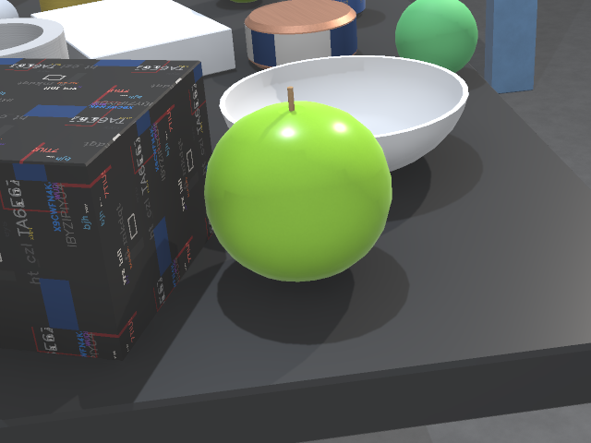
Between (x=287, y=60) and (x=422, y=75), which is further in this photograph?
(x=287, y=60)

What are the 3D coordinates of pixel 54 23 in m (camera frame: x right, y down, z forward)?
(-0.175, -0.144, 0.675)

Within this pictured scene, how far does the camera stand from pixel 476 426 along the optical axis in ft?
5.57

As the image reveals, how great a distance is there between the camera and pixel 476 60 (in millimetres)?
3568

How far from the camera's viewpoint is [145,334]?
392 mm

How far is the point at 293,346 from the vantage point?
14.82 inches

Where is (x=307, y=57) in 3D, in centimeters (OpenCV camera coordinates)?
(0.8, -11.9, 67.8)

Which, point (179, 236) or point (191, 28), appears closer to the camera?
point (179, 236)

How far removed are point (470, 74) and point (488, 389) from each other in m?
0.34

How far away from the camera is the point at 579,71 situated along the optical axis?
3.37 m

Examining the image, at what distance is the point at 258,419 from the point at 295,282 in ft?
0.26

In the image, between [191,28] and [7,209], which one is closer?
[7,209]

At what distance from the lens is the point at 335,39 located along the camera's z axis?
0.68 meters

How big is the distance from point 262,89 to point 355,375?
256mm

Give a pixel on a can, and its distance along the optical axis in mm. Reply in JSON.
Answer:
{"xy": [300, 31], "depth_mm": 670}

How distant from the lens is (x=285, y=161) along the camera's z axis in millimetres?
377

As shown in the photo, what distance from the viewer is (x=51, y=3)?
82.5 centimetres
